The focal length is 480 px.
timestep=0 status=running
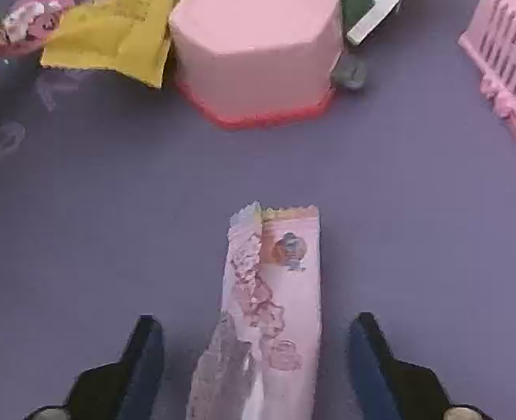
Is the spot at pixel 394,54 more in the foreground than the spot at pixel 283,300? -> No.
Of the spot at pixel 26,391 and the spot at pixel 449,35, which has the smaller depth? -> The spot at pixel 26,391.
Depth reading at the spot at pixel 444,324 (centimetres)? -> 12.7cm.
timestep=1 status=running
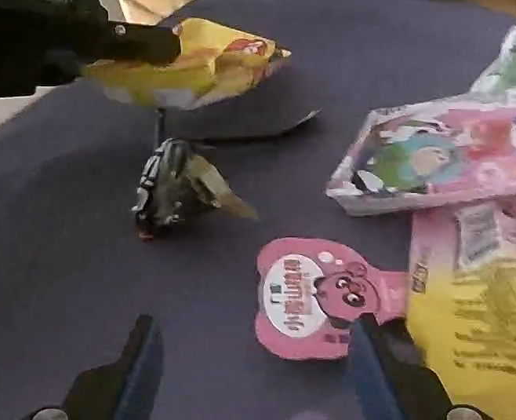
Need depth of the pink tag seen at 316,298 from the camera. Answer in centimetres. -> 14.9cm.
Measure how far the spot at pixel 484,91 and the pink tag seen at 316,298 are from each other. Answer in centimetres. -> 12.6cm.
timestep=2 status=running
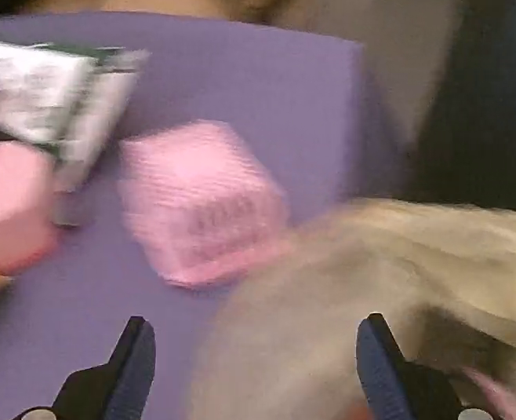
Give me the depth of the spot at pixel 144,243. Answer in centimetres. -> 23.0cm.
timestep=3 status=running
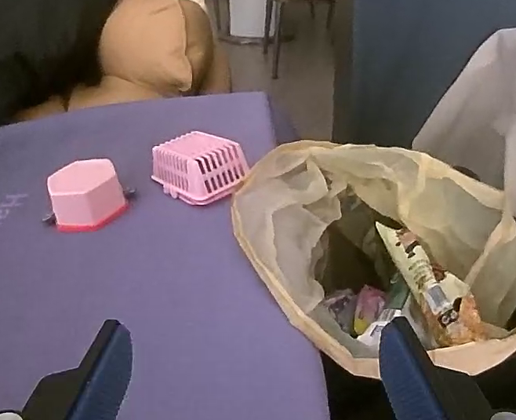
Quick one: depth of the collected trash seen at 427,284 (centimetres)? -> 32.9cm.
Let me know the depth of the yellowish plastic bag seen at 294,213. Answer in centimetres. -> 34.9cm.
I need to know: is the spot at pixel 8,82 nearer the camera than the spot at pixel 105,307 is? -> No.
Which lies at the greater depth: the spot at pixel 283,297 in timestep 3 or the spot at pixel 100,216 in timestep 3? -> The spot at pixel 100,216 in timestep 3.
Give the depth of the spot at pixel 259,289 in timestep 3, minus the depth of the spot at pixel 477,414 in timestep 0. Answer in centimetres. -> 22.3cm.
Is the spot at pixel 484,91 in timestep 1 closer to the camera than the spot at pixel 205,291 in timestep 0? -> No.
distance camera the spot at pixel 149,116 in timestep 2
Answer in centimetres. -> 30.5cm.
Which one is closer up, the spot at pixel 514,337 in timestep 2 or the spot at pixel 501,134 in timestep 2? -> The spot at pixel 514,337 in timestep 2.
